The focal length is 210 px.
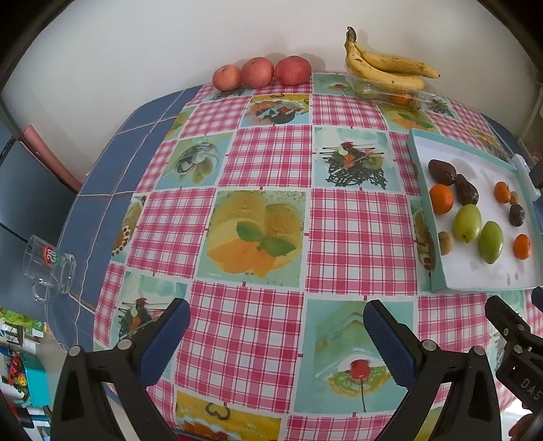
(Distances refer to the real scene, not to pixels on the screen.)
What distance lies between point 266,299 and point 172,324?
0.414 feet

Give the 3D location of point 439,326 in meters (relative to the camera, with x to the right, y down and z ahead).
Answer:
(0.175, 0.093, 0.156)

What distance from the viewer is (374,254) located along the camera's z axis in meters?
0.202

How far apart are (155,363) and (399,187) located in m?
0.290

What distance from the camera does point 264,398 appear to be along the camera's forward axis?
152 millimetres

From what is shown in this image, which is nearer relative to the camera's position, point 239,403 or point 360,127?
point 239,403

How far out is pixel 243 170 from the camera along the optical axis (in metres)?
0.274

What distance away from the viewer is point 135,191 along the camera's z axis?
29.9cm

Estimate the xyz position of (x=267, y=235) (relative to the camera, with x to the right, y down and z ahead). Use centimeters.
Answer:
(-0.8, -0.4, 22.8)

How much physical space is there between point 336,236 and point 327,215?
26mm

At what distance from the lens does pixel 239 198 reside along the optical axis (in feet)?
0.832

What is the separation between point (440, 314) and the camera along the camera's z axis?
16.1cm

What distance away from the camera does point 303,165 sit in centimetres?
26.2

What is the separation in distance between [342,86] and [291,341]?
47.7 centimetres

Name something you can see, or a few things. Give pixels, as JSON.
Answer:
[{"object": "clear glass mug", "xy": [51, 271]}]

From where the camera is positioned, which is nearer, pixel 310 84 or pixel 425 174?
pixel 425 174

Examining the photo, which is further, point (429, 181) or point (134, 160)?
point (134, 160)

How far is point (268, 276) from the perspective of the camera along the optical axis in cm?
20.9
